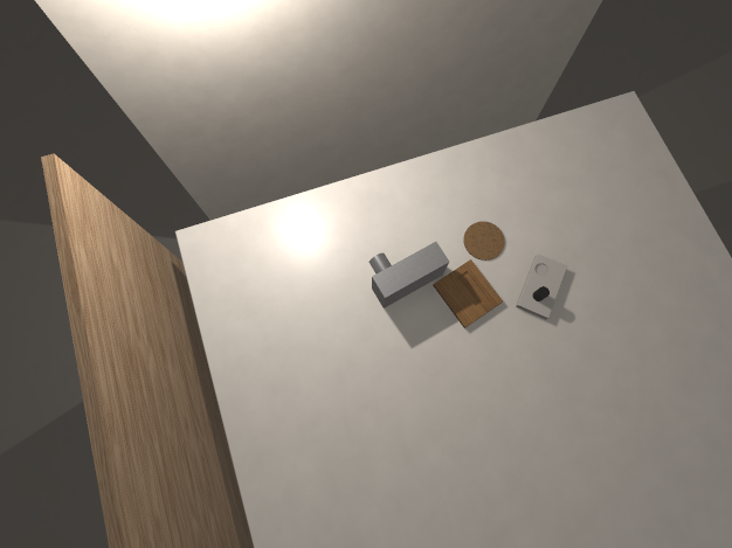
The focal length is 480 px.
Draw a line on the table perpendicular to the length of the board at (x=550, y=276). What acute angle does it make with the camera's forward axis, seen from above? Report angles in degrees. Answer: Roughly 65°
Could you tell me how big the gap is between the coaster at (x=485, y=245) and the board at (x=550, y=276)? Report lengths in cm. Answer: Roughly 7.1cm
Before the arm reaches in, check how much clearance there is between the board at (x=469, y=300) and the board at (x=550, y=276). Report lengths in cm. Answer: Roughly 3.1cm
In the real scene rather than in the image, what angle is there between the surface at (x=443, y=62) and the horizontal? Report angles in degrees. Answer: Roughly 90°
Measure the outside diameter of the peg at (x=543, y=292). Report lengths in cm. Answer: Roughly 2.4cm
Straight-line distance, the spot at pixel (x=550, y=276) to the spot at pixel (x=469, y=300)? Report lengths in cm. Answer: Roughly 18.7cm
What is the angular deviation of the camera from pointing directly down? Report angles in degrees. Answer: Roughly 17°
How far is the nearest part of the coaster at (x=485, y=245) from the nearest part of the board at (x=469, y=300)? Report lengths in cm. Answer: Roughly 1.3cm
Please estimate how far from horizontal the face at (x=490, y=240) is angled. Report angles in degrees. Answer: Roughly 0°
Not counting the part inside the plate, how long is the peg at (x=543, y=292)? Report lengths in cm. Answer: Roughly 3.5cm
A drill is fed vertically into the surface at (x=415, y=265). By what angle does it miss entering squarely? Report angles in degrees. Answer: Roughly 0°
